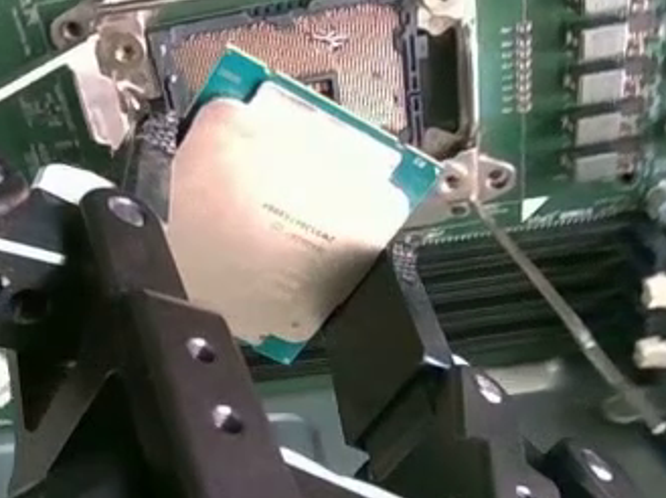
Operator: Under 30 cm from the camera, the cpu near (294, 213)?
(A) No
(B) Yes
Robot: B
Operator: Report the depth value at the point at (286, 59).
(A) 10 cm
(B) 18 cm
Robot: B
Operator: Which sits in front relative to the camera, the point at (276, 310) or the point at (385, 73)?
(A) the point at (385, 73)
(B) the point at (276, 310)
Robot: B
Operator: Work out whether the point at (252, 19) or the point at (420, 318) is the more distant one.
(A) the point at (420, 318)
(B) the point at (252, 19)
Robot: B
